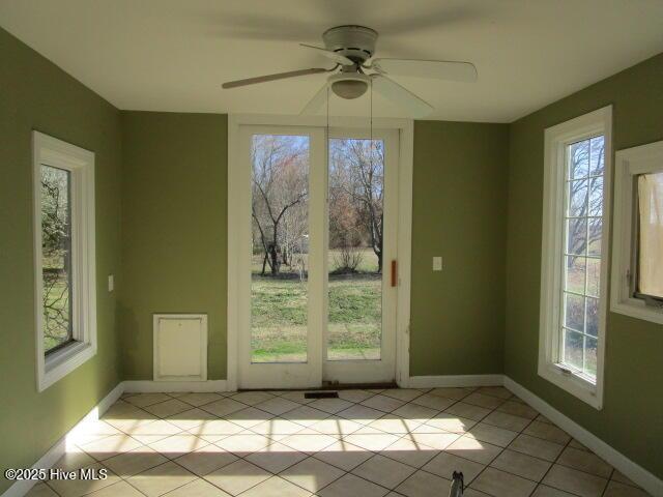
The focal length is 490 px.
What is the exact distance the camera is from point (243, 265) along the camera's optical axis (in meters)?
4.17

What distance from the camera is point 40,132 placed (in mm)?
2672

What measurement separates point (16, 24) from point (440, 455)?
3243 millimetres

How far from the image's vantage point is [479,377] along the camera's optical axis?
14.3 ft

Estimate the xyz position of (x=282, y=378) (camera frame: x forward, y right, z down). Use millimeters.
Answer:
(4215, -423, 1118)

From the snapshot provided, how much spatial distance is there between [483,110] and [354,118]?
103cm

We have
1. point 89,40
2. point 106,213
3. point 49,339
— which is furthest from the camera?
point 106,213

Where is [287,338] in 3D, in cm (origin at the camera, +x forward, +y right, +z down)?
(424, -38, 78)

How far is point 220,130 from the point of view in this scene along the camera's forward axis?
4043 mm

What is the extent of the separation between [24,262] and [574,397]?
3.46 m

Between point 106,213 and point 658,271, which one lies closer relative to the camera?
point 658,271

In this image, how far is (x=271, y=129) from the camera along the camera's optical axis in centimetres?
414

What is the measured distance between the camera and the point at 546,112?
3.68m

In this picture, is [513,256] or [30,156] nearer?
[30,156]

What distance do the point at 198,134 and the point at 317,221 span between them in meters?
1.21

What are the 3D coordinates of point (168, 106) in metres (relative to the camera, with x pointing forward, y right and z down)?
(3.82, -1.27, -1.11)

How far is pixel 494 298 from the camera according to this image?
171 inches

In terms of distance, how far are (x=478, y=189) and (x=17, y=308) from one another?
3495mm

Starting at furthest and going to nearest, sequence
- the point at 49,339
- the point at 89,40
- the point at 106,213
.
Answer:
the point at 106,213 → the point at 49,339 → the point at 89,40

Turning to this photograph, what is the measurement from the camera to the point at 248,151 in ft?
13.6

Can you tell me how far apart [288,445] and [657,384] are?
2150 mm

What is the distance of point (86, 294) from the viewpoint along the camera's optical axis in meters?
3.37

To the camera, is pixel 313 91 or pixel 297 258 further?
pixel 297 258
